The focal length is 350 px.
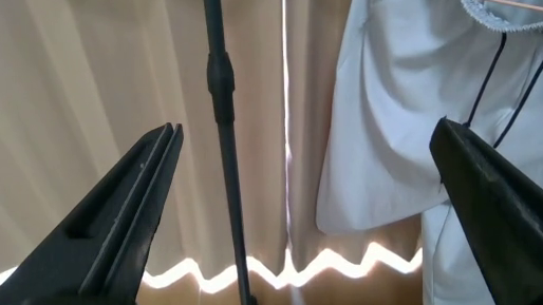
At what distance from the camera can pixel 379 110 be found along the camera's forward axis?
550mm

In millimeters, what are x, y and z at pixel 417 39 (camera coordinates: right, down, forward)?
(201, -156, 461)

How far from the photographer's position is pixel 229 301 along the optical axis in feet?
3.190

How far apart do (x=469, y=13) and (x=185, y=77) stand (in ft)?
1.536

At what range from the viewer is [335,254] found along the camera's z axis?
1.026m

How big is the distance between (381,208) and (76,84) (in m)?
0.627

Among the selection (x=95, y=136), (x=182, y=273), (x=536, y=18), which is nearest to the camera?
(x=536, y=18)

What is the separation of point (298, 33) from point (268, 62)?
0.255ft

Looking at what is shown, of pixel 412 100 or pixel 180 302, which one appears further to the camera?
pixel 180 302

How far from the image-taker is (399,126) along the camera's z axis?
538 millimetres

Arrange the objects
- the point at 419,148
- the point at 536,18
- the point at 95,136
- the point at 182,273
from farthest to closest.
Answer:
the point at 182,273 → the point at 95,136 → the point at 419,148 → the point at 536,18

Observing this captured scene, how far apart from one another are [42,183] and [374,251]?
90.4cm

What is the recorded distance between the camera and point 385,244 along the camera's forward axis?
1012 mm

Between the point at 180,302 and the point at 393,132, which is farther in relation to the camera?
the point at 180,302

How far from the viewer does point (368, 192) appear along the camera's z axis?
63.9 centimetres

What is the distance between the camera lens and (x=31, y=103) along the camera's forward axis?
682 millimetres

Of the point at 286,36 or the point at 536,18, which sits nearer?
the point at 536,18

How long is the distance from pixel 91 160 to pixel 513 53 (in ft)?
2.646

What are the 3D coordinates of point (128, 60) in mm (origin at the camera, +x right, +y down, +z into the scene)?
(-262, -168, 627)

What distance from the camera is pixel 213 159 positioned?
764mm

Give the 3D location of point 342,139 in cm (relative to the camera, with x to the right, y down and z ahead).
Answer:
(13.0, -2.4, 62.2)

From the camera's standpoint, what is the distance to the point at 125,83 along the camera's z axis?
658 mm

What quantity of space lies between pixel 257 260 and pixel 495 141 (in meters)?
0.751
